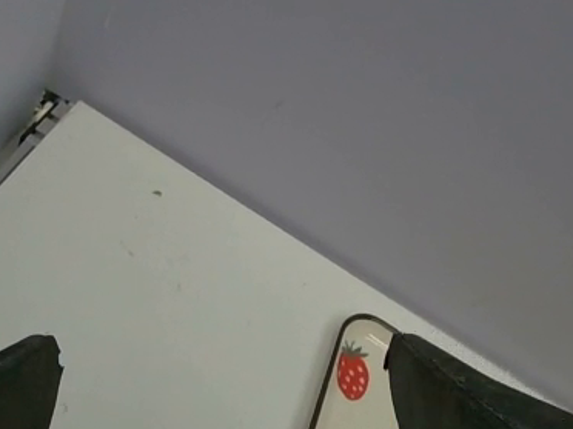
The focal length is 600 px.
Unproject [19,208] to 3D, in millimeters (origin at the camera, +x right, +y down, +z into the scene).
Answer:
(-235, -6, 518)

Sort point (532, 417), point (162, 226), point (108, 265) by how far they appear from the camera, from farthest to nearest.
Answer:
point (162, 226) → point (108, 265) → point (532, 417)

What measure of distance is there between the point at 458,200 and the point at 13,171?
1.357 ft

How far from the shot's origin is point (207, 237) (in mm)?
604

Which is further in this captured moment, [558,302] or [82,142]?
[558,302]

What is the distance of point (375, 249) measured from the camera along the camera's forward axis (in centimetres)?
65.6

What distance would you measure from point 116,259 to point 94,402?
13.6 cm

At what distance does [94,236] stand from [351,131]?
253 millimetres

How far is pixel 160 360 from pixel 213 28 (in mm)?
290

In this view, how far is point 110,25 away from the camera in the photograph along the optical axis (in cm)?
56.1

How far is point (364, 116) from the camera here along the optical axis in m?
0.553

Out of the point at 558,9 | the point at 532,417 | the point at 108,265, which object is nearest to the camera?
the point at 532,417

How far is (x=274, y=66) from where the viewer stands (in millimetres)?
544

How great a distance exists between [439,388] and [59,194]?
0.498m

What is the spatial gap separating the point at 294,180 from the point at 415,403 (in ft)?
1.646

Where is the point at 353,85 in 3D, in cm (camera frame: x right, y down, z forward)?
(5.6, -11.0, 53.6)

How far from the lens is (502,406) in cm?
9.4

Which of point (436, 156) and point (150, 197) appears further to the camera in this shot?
point (150, 197)

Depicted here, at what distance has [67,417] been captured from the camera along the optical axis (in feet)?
1.425

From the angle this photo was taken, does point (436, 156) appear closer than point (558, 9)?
No

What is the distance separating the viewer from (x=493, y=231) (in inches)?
23.53

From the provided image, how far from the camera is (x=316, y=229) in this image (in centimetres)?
65.9

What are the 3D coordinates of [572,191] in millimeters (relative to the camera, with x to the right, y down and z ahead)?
(248, -19, 545)
